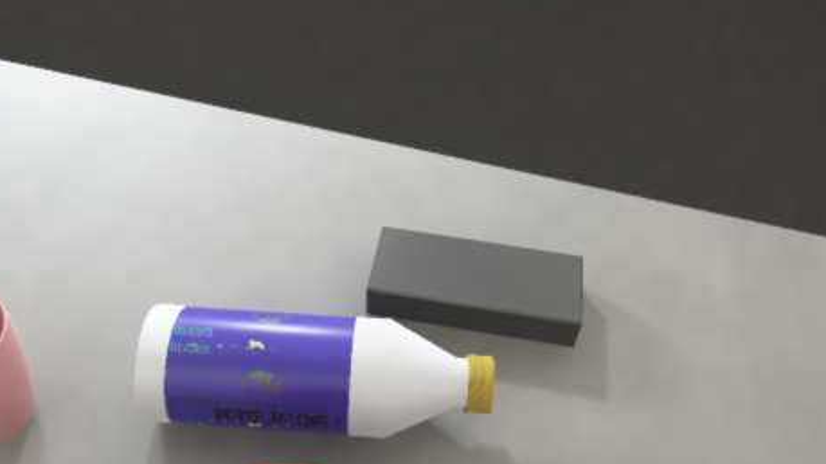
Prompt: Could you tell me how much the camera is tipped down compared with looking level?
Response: 48°.

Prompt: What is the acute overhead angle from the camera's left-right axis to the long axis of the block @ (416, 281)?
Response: 9°.

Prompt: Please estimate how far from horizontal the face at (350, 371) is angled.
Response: 28°.

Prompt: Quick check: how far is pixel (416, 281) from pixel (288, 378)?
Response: 0.113 meters.

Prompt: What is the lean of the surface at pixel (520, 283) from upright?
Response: 90°.

